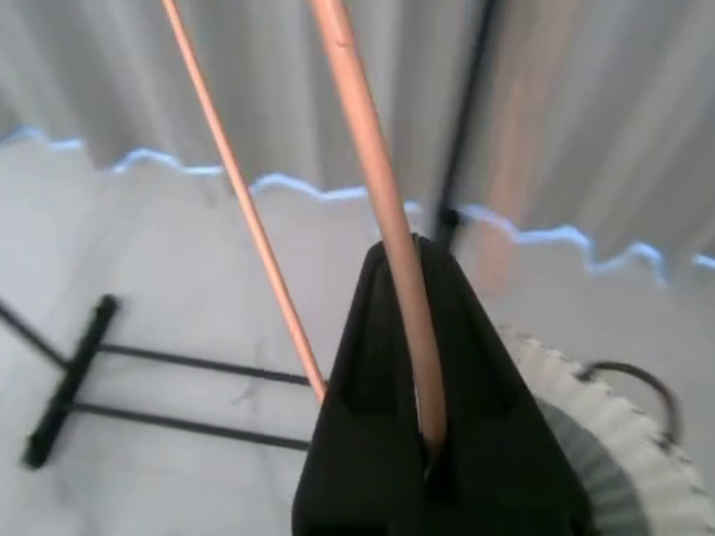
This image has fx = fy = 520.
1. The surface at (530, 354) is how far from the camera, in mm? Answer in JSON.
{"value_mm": 787}
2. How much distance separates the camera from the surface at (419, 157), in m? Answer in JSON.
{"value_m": 1.269}
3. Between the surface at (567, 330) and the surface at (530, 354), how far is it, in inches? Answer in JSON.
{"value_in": 22.1}
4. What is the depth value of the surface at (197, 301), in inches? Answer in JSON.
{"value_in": 51.3}
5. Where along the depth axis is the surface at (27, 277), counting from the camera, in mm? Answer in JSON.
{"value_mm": 1327}
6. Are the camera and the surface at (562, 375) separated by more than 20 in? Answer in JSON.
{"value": true}
